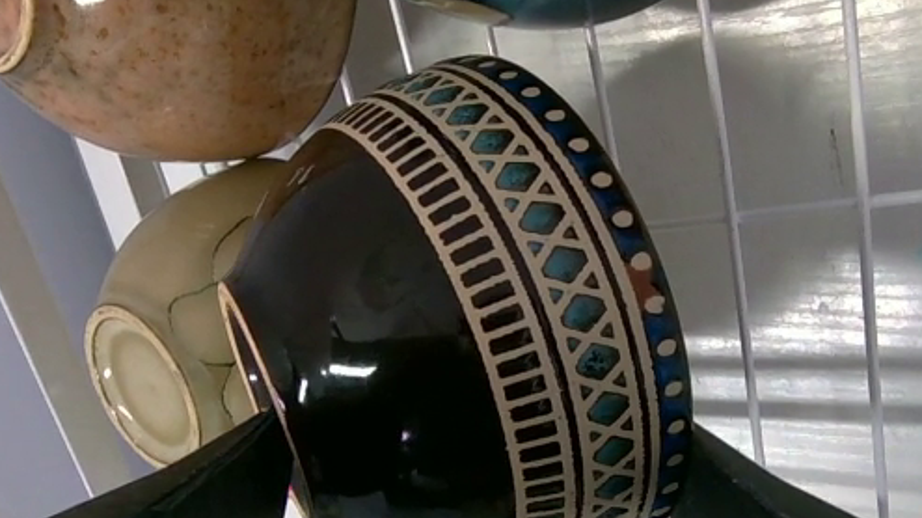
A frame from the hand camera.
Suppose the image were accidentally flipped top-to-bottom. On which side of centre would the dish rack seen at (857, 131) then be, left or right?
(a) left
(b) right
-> (b) right
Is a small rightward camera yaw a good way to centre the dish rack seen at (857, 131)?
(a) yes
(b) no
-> (a) yes
